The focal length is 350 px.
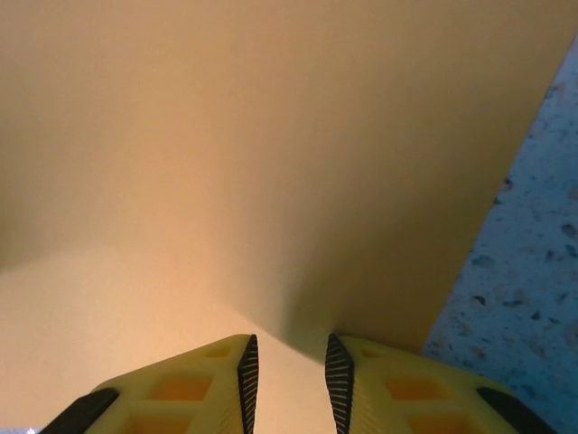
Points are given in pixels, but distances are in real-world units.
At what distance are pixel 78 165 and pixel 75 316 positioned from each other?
68 millimetres

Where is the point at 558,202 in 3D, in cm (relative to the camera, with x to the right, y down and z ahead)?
(4.7, -0.3, 6.2)

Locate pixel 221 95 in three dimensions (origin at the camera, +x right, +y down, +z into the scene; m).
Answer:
(-0.018, -0.032, 0.092)

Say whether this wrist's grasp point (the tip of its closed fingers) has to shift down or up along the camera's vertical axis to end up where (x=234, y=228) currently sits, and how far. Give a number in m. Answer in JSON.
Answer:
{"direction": "up", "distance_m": 0.032}

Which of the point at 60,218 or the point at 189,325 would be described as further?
the point at 60,218

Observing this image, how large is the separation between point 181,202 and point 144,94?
3.4 centimetres

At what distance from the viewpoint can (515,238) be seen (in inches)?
2.61

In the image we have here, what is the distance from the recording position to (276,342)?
101 millimetres

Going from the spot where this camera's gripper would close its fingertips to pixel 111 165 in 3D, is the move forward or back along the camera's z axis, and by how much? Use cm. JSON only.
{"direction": "forward", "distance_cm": 2.7}

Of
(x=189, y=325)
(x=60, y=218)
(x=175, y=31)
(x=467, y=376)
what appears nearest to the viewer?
(x=467, y=376)

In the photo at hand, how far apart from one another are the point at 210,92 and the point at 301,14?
3.1 centimetres

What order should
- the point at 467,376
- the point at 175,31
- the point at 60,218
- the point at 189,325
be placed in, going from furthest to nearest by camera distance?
the point at 60,218
the point at 189,325
the point at 175,31
the point at 467,376

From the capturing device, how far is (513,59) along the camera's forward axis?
6.0 cm

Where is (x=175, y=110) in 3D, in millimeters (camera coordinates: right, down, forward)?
(-33, -31, 100)

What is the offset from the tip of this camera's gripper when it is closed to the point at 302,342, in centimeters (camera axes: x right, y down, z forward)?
(0.2, -0.1, 0.3)

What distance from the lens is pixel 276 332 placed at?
0.100 meters

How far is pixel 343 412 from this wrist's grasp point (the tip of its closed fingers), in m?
0.020

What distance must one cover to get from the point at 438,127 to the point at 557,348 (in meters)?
0.048

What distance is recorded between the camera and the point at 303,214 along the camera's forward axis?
0.087m

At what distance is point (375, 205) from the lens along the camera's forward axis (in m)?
0.078

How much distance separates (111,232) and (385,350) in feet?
0.339

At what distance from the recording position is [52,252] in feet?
0.499

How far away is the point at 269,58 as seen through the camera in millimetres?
82

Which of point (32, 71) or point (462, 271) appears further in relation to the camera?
point (32, 71)

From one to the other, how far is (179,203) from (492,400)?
9.1 centimetres

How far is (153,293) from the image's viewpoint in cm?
12.4

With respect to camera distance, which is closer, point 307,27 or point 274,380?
point 307,27
